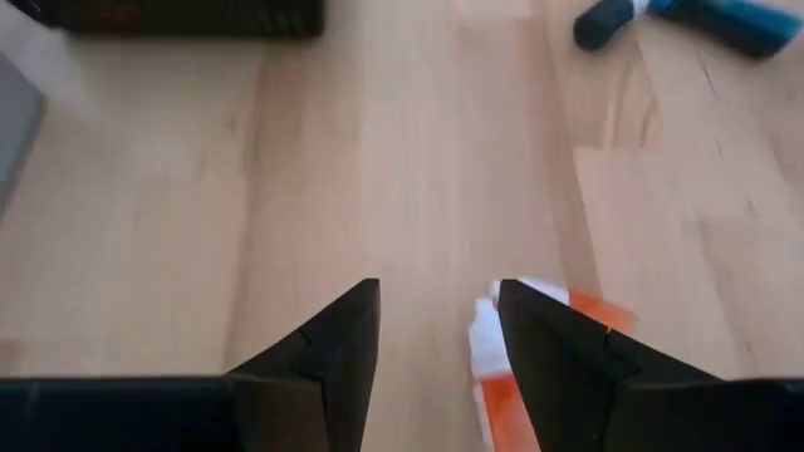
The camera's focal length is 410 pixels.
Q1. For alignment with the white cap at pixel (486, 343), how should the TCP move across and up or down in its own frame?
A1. In the end effector's frame, pointing the fingers straight at the white cap at pixel (486, 343) calls for a shift of 2.0 centimetres right and 3.5 centimetres down.

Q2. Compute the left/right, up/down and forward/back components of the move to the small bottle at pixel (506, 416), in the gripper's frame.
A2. The gripper should go 2.5 centimetres right, 5.2 centimetres down and 1.2 centimetres forward.

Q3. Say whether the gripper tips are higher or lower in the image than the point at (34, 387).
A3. The gripper tips are higher in the image.

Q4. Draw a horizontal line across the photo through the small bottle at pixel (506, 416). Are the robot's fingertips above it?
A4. Yes.

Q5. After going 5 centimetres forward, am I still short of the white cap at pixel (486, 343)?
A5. no

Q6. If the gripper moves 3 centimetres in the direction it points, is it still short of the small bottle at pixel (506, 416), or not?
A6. no

